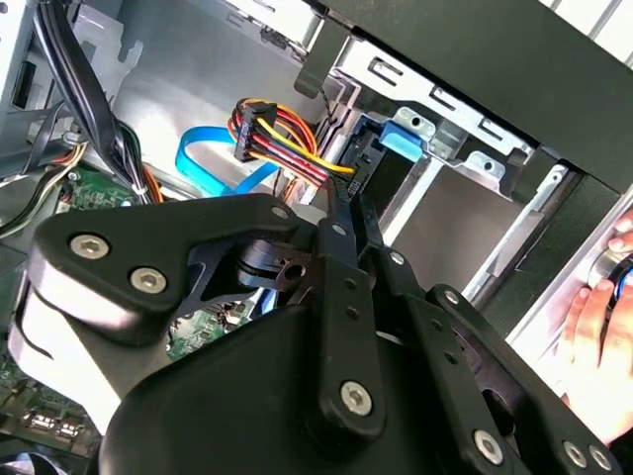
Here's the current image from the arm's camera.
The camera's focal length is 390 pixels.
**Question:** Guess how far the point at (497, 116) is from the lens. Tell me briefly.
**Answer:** The depth of the point at (497, 116) is 13.8 cm.

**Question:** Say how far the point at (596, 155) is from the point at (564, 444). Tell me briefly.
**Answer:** The estimated distance from the point at (564, 444) to the point at (596, 155) is 10.9 cm.

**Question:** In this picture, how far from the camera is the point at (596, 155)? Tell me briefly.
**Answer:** From the viewpoint of this photo, the point at (596, 155) is 14.3 cm away.

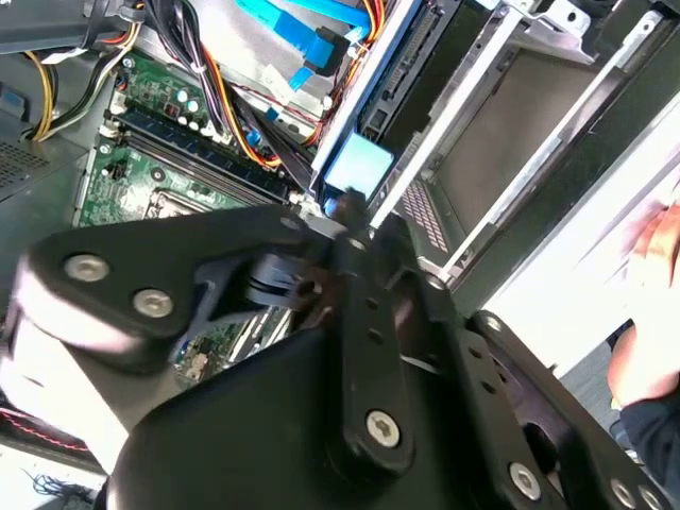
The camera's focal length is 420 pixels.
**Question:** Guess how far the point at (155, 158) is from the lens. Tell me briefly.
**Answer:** The depth of the point at (155, 158) is 33.2 cm.

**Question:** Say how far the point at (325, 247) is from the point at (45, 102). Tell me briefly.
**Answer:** The estimated distance from the point at (45, 102) to the point at (325, 247) is 28.6 cm.

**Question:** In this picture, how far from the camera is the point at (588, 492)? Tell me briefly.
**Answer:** From the viewpoint of this photo, the point at (588, 492) is 8.0 cm away.

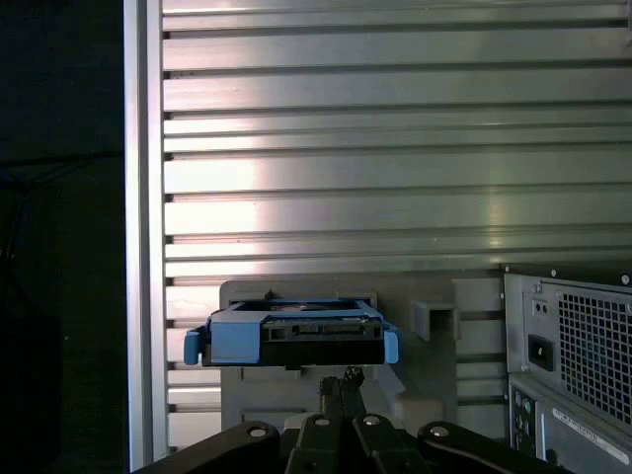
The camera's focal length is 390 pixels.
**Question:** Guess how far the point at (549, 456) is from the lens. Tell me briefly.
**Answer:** The depth of the point at (549, 456) is 29.4 cm.

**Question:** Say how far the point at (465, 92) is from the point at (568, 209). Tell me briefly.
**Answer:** The estimated distance from the point at (568, 209) to the point at (465, 92) is 14.8 cm.

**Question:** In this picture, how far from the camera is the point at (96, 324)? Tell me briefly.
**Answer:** From the viewpoint of this photo, the point at (96, 324) is 116.5 cm away.

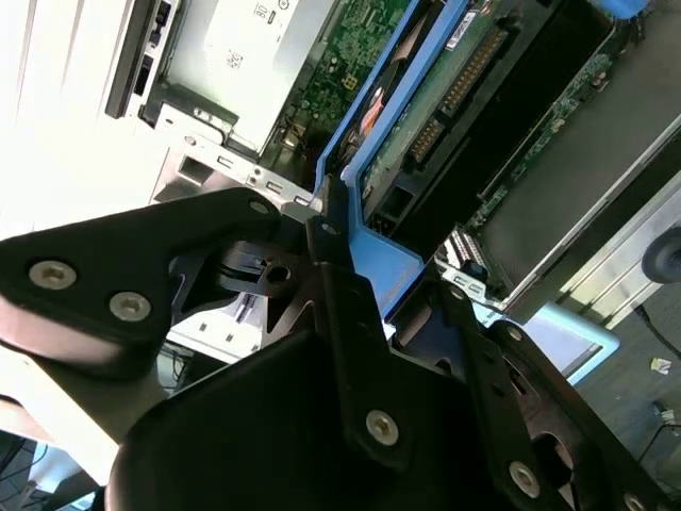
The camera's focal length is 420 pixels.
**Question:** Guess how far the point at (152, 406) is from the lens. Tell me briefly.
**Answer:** The depth of the point at (152, 406) is 6.8 cm.

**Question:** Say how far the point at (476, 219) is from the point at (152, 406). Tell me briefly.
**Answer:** The estimated distance from the point at (152, 406) to the point at (476, 219) is 45.6 cm.

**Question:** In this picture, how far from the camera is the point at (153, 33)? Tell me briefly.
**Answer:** From the viewpoint of this photo, the point at (153, 33) is 25.3 cm away.

